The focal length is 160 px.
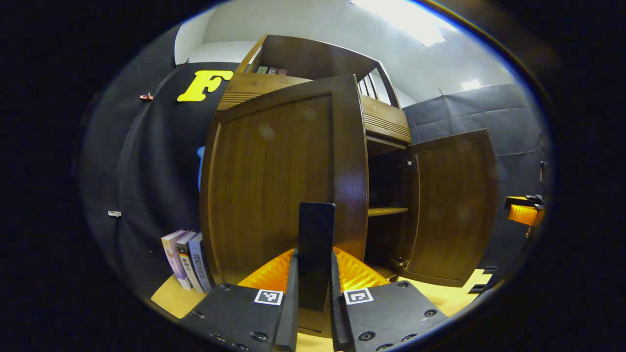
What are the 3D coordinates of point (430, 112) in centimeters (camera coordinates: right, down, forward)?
(106.2, -66.6, 97.6)

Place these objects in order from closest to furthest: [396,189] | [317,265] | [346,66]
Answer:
[317,265]
[396,189]
[346,66]

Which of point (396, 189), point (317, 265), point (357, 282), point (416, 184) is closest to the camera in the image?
point (357, 282)

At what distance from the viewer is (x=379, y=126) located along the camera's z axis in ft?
1.306

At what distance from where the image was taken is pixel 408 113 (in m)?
1.176

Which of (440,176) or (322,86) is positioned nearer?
(322,86)

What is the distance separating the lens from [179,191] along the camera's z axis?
0.543 m

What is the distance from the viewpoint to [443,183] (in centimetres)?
31.8

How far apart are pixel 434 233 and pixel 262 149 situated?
0.481 m

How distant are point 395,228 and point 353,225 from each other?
44.7 centimetres

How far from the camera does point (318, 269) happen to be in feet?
0.339

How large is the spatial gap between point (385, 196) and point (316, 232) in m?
0.513

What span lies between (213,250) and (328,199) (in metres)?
0.235

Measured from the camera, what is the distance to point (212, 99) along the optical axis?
62.8 centimetres

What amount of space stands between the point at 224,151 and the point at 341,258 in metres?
0.236

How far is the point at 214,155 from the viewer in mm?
238

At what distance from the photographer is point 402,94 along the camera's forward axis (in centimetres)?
192.8

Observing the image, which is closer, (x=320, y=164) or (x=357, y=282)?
(x=357, y=282)

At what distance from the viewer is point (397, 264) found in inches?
15.98

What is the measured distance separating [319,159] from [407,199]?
0.421m

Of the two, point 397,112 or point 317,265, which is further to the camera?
point 397,112

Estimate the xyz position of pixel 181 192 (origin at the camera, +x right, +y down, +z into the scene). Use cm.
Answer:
(-61.8, 8.1, 54.9)

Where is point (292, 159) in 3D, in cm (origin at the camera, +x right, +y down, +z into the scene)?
(-2.1, -2.3, 17.0)
